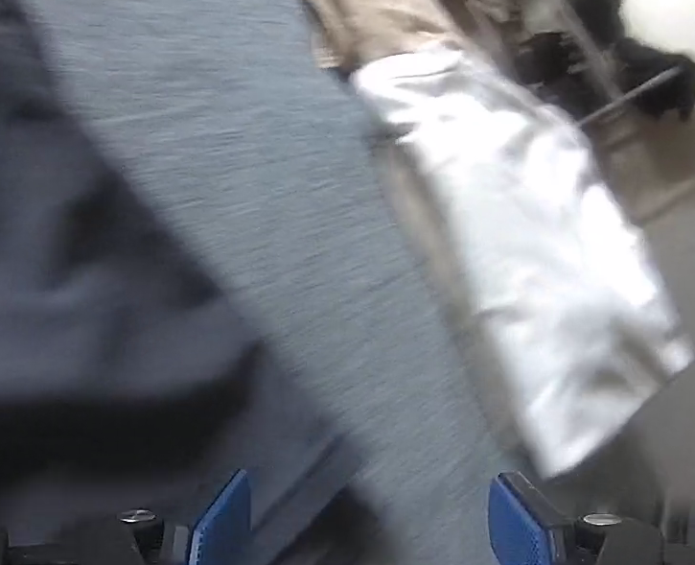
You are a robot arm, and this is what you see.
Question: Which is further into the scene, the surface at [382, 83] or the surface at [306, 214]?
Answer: The surface at [382, 83].

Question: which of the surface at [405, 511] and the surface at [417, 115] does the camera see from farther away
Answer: The surface at [417, 115].

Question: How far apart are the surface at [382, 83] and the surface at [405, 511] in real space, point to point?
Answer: 26.0 centimeters.

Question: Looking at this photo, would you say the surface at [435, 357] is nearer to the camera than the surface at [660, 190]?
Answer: Yes.

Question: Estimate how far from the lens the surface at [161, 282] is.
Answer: 28.2 centimeters.

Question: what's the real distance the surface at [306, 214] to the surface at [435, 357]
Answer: 10.5 centimeters.

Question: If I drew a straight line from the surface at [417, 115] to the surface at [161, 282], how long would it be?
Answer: 21.1 centimeters.

